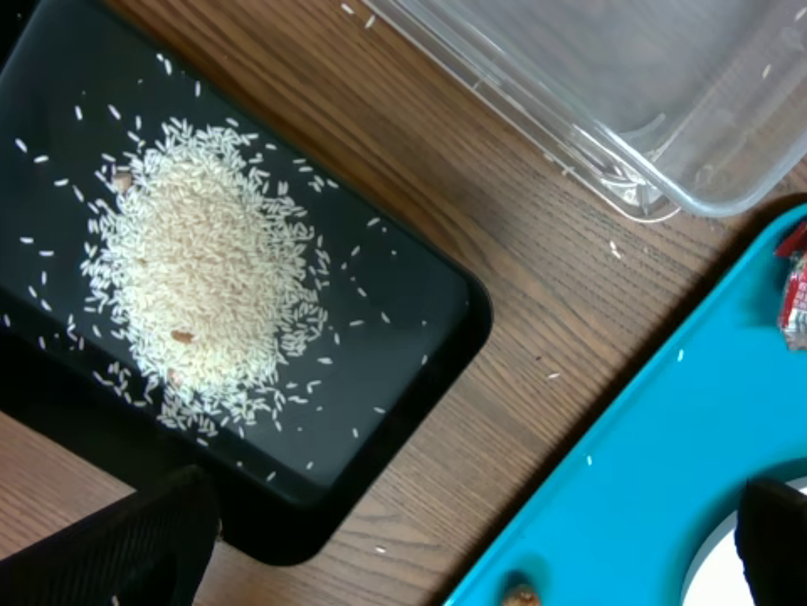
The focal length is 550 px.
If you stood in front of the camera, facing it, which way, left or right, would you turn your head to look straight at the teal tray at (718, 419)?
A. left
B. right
A

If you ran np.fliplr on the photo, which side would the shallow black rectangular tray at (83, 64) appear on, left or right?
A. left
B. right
B

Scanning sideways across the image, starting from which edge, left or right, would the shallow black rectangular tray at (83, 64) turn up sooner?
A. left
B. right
A

